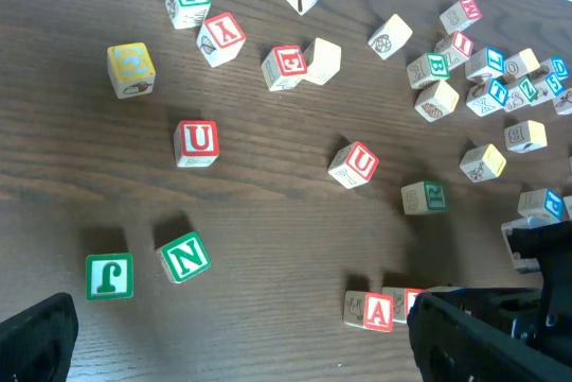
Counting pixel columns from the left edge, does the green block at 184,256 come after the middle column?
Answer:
No.
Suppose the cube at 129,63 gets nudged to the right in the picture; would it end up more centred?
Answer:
Yes.
